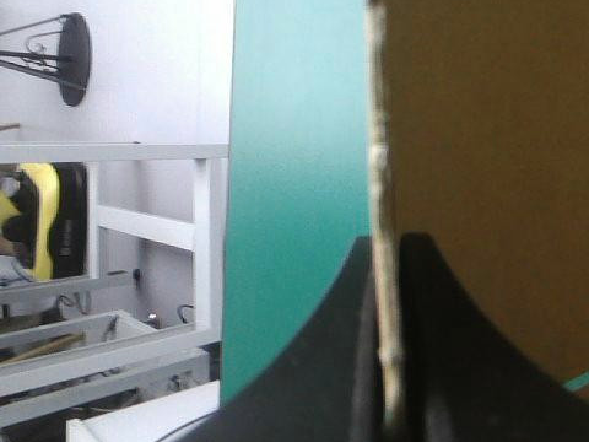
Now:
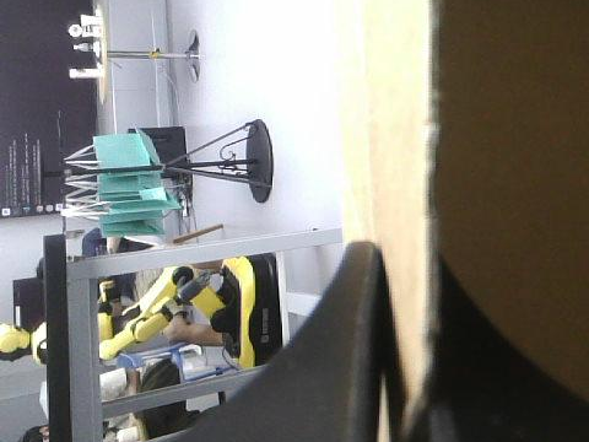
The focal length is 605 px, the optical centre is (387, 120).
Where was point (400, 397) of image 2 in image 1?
on the gripper
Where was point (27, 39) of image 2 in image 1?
out of view
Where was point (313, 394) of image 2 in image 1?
on the gripper
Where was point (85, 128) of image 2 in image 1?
out of view
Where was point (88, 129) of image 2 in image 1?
out of view
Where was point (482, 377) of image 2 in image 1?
on the gripper
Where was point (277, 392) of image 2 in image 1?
on the gripper
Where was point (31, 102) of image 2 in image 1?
out of view
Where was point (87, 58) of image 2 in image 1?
out of view
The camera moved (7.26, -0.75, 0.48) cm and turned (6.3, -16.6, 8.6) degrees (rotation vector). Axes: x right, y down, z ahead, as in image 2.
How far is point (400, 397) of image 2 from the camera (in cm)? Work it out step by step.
In image 1: it moves with the camera, so can't triangulate
Depth by eye ≈ 8.8 cm
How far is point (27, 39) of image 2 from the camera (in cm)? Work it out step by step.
In image 1: out of view, so can't triangulate
Depth by eye ≈ 341.6 cm
